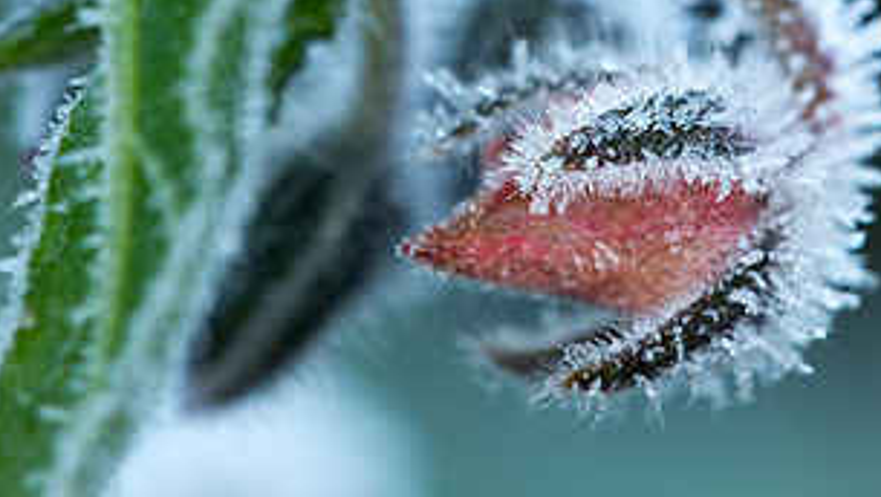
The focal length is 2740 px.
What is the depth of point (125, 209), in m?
0.082
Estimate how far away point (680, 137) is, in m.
0.091
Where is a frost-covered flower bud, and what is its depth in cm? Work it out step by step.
Pixel: (639, 215)
Endpoints: (426, 134), (847, 296)
Apparent size = √((847 - 426)² + (296 - 134)²) = 451 px
True size ≈ 1.5 cm
Depth = focal length × true size / apparent size = 2740 × 1.5 / 451 = 9.1 cm
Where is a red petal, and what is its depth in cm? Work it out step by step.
Pixel: (596, 244)
Endpoints: (402, 249), (755, 223)
Apparent size = √((755 - 402)² + (249 - 223)²) = 354 px
True size ≈ 1.2 cm
Depth = focal length × true size / apparent size = 2740 × 1.2 / 354 = 9.3 cm
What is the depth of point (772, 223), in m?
0.094
